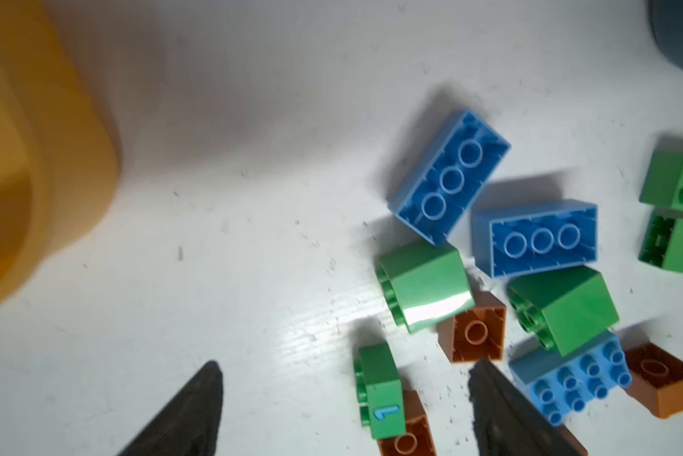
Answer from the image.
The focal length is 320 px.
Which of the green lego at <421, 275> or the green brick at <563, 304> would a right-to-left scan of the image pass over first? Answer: the green brick
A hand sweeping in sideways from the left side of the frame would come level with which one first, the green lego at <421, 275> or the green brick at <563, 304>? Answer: the green lego
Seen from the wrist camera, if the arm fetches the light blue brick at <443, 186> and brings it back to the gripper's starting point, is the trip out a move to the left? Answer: no
